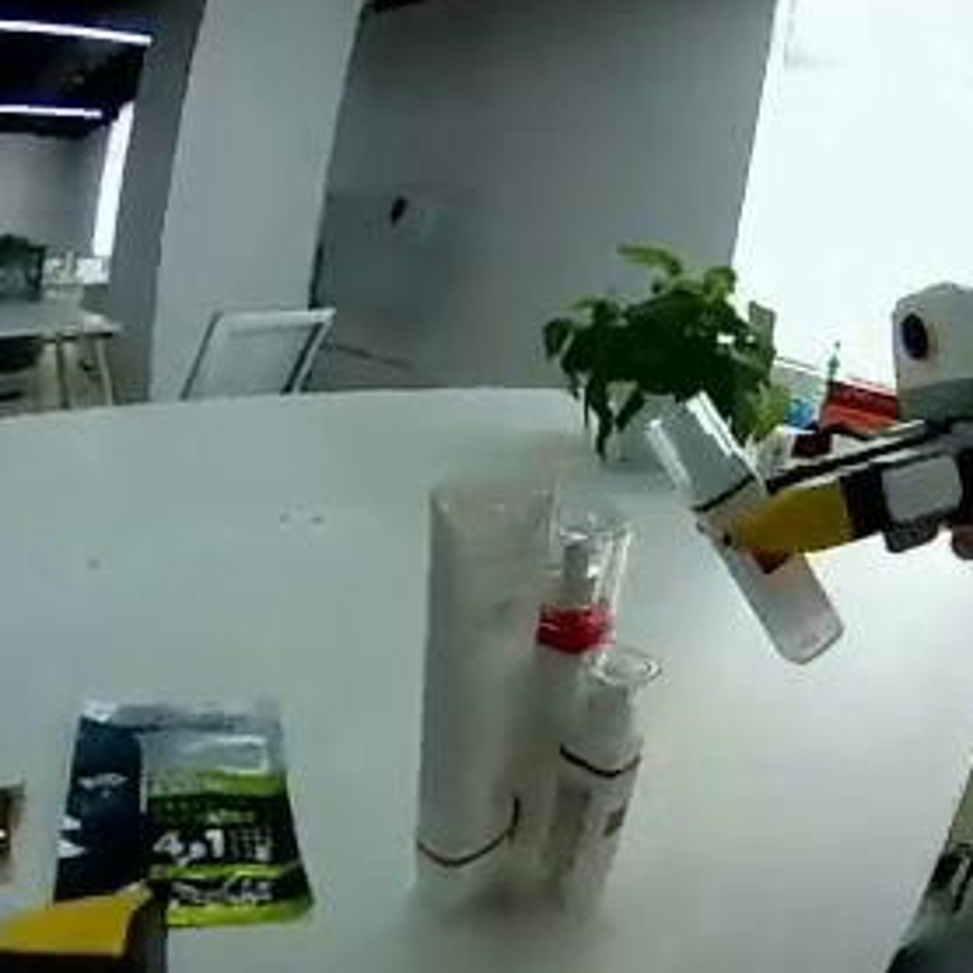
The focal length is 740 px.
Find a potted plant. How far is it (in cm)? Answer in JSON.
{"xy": [673, 344], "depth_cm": 103.1}
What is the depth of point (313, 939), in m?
0.255
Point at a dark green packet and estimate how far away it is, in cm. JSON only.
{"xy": [176, 810], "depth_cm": 29.9}
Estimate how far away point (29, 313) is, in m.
2.247
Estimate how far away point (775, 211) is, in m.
2.414
